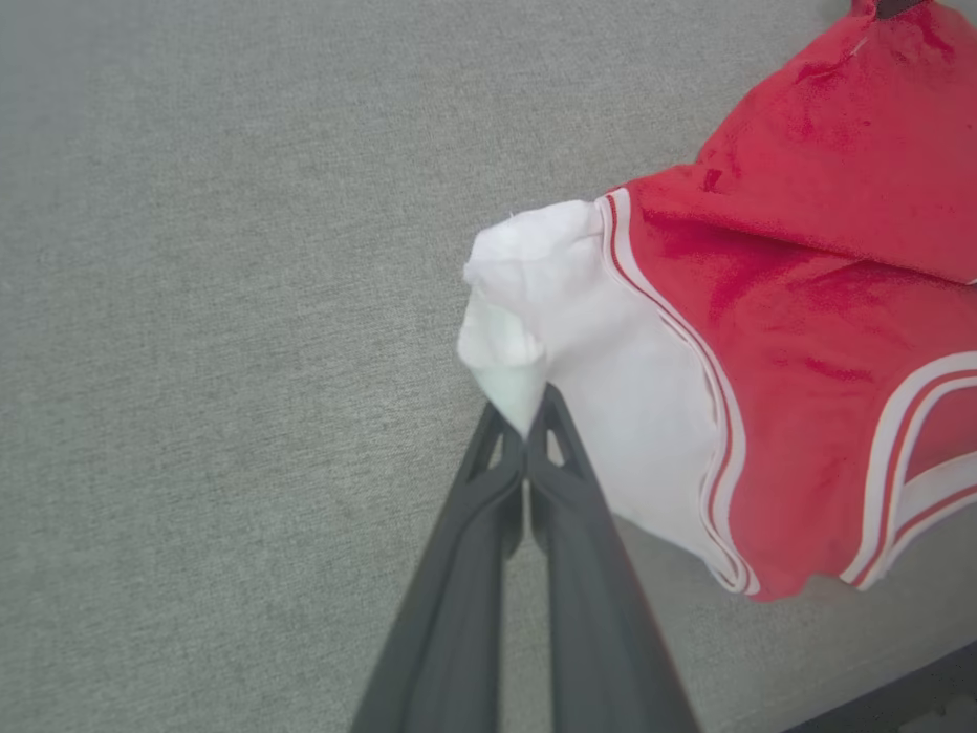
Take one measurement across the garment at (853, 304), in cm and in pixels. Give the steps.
Real size ≈ 21.5 cm
Edges: (734, 111), (975, 501)
Size in pixels = sqrt((975 - 734)^2 + (501 - 111)^2) = 458 px
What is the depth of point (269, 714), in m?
0.17
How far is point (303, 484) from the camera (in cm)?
19.1
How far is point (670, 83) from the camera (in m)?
0.28
